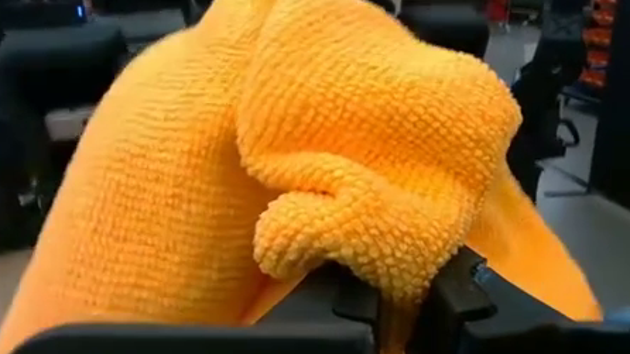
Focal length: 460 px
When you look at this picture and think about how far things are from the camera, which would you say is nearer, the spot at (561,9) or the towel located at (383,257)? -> towel located at (383,257)
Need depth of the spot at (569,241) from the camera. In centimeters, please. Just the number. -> 177.6
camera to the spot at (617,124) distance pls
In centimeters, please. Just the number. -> 202.8
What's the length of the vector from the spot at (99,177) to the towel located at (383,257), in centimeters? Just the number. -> 6.0
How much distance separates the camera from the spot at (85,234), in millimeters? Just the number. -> 95
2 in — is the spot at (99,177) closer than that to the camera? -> no
